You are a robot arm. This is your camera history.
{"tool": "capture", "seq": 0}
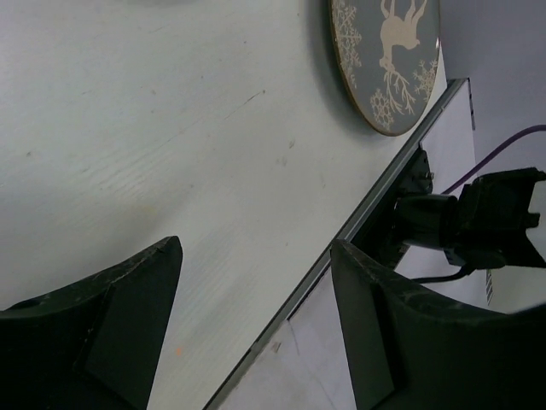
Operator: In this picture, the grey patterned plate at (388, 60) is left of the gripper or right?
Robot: Right
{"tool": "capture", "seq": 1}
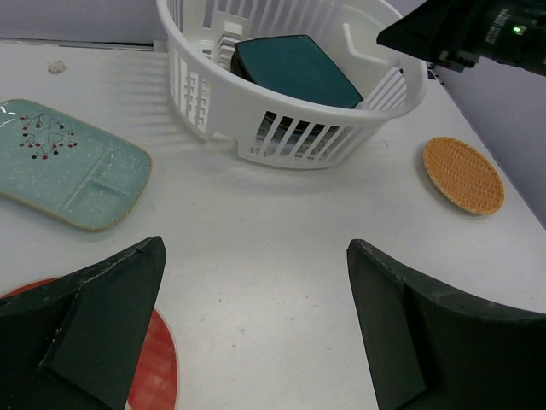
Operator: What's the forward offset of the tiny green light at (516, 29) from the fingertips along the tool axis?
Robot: About 0.25 metres
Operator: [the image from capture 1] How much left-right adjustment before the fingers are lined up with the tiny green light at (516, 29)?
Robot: Right: 0.24 metres
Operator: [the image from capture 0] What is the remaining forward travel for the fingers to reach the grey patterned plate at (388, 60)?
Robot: About 0.26 metres
